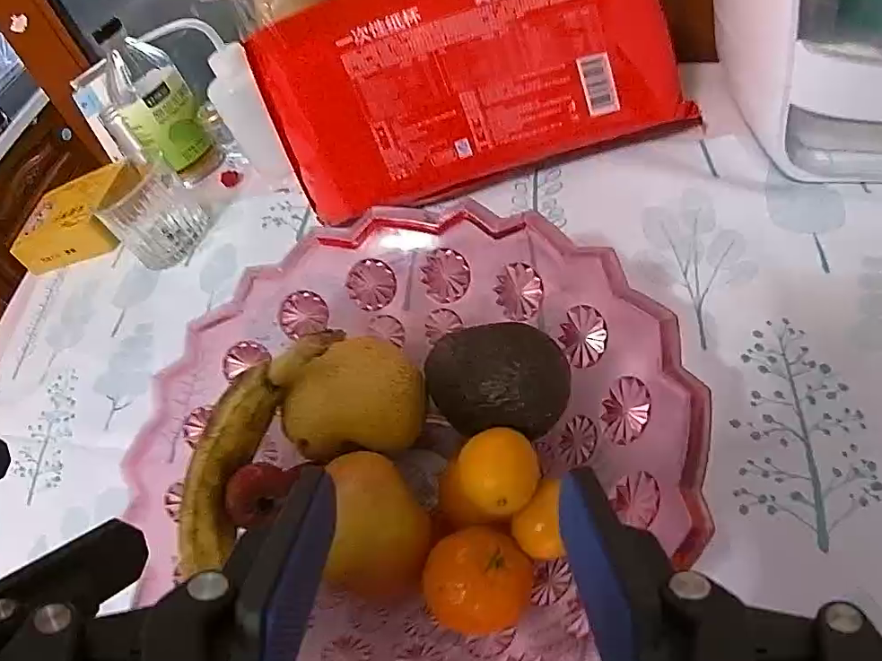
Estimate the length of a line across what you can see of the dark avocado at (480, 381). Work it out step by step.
True size ≈ 6.7 cm
Edge pixels: (425, 381), (571, 381)
Size in pixels = 571 - 425 = 146 px
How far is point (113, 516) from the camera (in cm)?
31.6
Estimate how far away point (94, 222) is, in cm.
47.3
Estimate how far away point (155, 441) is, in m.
0.259
